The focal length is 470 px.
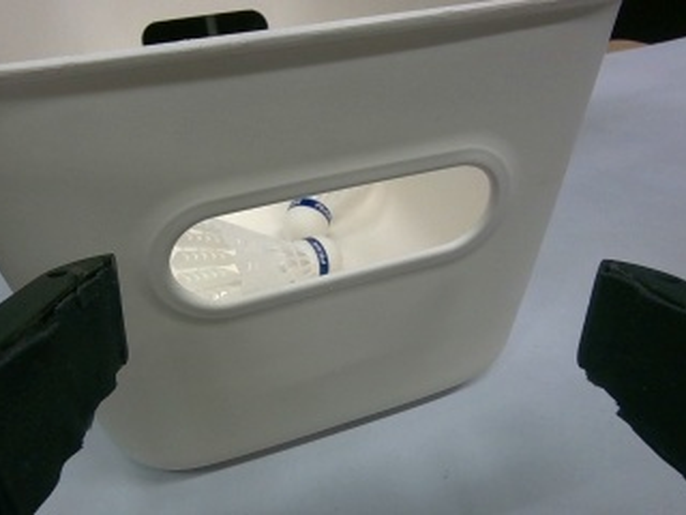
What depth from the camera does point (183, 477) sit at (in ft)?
0.567

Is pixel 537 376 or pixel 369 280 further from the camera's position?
pixel 537 376

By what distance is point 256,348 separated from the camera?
0.458 feet

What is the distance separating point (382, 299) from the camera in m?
0.148

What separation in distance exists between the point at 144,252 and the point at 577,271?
0.756ft

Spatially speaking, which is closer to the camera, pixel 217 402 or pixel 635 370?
pixel 635 370

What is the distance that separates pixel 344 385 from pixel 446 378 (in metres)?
0.048

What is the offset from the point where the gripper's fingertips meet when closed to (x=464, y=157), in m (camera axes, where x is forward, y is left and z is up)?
(0.012, -0.031, 0.034)

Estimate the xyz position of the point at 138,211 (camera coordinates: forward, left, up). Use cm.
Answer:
(10.0, 4.5, 1.0)

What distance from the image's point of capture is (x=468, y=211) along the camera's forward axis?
0.214 meters

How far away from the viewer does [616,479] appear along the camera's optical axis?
0.171 metres

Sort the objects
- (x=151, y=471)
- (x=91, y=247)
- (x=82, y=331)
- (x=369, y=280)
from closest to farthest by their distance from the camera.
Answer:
(x=82, y=331), (x=91, y=247), (x=369, y=280), (x=151, y=471)

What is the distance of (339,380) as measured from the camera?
0.165m

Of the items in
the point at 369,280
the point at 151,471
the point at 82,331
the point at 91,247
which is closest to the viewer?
the point at 82,331

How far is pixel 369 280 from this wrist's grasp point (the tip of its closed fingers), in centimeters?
2.7

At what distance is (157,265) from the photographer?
0.110 metres

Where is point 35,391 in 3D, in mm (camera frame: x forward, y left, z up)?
(60, 42, -18)

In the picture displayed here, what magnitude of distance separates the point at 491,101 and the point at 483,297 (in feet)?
0.236

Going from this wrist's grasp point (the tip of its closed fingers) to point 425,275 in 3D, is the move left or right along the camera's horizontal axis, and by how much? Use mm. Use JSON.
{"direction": "right", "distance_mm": 25}

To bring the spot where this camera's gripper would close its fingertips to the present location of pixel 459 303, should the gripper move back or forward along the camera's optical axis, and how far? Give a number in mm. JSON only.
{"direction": "forward", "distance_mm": 50}

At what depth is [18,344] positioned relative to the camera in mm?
57

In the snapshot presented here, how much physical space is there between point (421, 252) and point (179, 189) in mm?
75

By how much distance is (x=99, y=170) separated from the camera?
9.2 cm

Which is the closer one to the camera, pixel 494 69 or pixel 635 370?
pixel 635 370

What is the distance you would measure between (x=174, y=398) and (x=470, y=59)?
0.410 ft

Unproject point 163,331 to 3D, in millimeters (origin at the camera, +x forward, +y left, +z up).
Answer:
(124, 49, -20)

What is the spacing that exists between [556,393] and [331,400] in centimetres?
9.7
